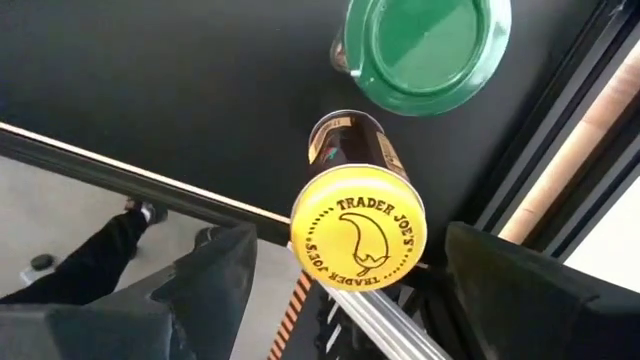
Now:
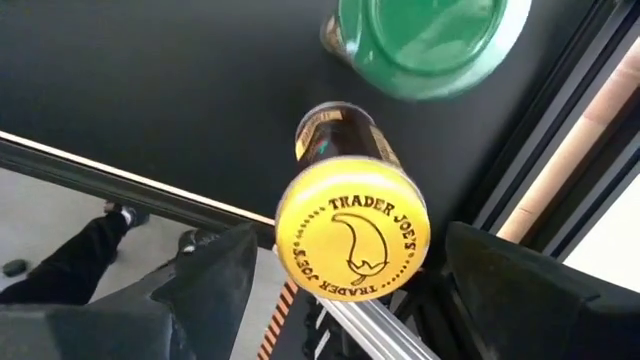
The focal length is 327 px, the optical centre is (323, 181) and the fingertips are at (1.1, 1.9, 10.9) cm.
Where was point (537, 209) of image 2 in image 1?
[540, 209]
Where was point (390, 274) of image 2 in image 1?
[391, 267]
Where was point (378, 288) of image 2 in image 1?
[381, 279]
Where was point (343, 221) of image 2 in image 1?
[350, 219]
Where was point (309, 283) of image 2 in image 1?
[319, 274]
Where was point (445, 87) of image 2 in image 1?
[439, 104]
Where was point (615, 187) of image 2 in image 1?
[615, 189]
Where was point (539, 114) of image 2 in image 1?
[539, 120]
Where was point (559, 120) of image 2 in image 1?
[558, 126]
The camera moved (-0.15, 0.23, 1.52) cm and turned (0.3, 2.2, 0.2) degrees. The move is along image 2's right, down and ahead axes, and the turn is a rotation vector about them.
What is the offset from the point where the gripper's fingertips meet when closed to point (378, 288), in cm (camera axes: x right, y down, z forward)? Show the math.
In image 1: (381, 279)
Lens distortion: small
Corrected for the turn = (381, 279) rotated by (-0.3, -2.2, -0.2) degrees = (369, 280)
Disparity in x = 369 - 378 = -9 px, too small to triangulate
Estimated depth ≈ 9.2 cm
Right of the camera = (x - centre x) × depth / focal length = (378 - 323) × 9.2 / 327 = 1.5 cm
Down from the camera = (y - centre y) × depth / focal length = (288 - 181) × 9.2 / 327 = 3.0 cm
Offset = (right, down, depth) - fingertips = (1.5, 3.0, 9.2) - (1.1, 1.9, 10.9) = (0.4, 1.1, -1.7) cm
Is that point where the fingertips would close? yes
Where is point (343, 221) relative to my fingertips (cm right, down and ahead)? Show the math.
In image 1: (350, 219)
Lens distortion: small
Corrected for the turn = (350, 219) rotated by (-0.3, -2.2, -0.2) degrees = (338, 221)
Disparity in x = 338 - 343 = -5 px, too small to triangulate
Estimated depth ≈ 8.2 cm
Right of the camera = (x - centre x) × depth / focal length = (343 - 323) × 8.2 / 327 = 0.5 cm
Down from the camera = (y - centre y) × depth / focal length = (221 - 181) × 8.2 / 327 = 1.0 cm
Offset = (right, down, depth) - fingertips = (0.5, 1.0, 8.2) - (1.1, 1.9, 10.9) = (-0.6, -0.9, -2.7) cm
Is that point where the fingertips would close? maybe
